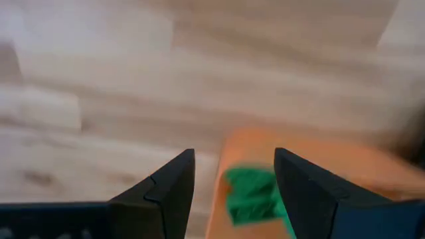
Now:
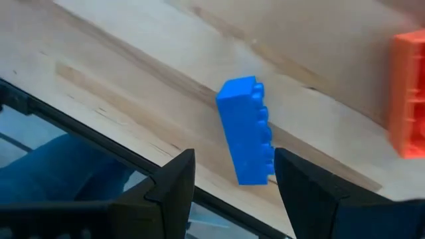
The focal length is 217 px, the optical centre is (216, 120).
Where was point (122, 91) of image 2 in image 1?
out of view
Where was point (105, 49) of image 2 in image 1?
out of view
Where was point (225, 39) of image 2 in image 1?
out of view
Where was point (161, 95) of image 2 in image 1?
out of view
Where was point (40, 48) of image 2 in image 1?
out of view
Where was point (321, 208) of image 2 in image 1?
on the gripper
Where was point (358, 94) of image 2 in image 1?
out of view
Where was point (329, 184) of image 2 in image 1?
on the gripper
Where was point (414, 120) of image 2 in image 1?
out of view
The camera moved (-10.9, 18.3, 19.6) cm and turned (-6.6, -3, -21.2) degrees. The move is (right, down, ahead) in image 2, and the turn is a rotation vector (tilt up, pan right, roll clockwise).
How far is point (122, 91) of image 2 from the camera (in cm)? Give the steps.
In image 1: out of view, so can't triangulate
Depth ≈ 16.8 cm
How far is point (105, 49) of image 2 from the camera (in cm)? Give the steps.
In image 1: out of view, so can't triangulate
Depth ≈ 15.5 cm
